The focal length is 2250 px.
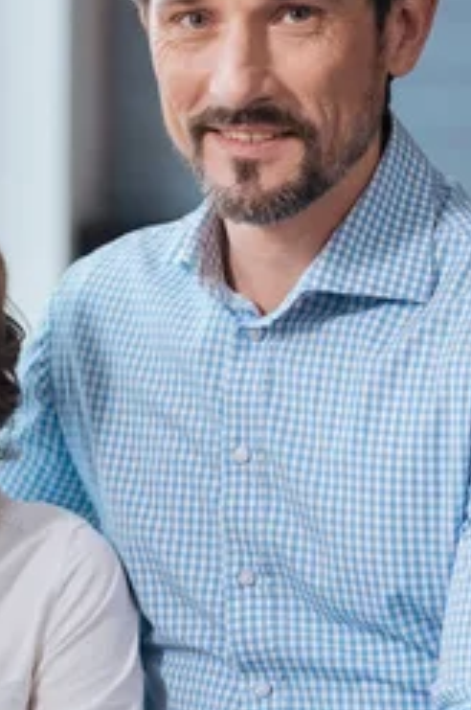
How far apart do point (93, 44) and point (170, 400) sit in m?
2.75

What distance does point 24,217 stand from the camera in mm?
3834

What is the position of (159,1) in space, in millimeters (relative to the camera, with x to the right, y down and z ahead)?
(-58, -264, 1709)

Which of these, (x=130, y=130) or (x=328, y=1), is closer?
(x=328, y=1)

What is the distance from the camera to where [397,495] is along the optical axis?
1622 millimetres

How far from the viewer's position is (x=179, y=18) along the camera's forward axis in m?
1.70

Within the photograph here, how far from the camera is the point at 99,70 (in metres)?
4.49

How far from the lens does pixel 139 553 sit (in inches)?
68.3

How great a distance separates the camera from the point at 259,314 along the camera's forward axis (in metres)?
1.73

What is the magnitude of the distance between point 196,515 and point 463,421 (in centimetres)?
23

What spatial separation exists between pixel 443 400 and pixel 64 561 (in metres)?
0.30

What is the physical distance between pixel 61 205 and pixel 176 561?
2.25m

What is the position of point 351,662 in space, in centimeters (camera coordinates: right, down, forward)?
(9, 22, 165)

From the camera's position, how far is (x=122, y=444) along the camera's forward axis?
1763mm

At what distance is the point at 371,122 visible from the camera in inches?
68.0

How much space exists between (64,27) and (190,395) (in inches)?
90.0

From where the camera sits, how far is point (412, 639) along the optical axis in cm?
164

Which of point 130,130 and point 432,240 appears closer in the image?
point 432,240

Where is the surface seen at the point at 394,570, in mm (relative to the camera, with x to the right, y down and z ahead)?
(115, 155, 1628)

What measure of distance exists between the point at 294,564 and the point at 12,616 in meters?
0.21
